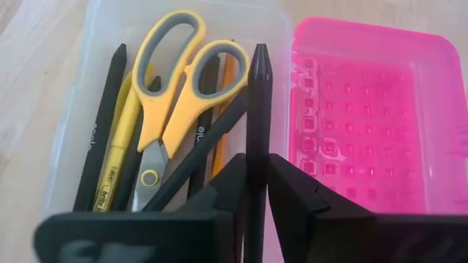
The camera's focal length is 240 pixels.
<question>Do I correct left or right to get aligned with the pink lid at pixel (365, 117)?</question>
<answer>Right.</answer>
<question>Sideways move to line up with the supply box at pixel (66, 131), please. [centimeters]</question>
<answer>Left: 12.6 centimeters.</answer>
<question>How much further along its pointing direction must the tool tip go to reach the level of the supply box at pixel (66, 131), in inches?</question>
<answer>~2.2 inches.</answer>
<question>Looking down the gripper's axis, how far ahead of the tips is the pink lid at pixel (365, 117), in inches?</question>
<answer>~3.5 inches.</answer>
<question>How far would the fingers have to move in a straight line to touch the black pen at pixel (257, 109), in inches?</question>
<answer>~1.3 inches.</answer>
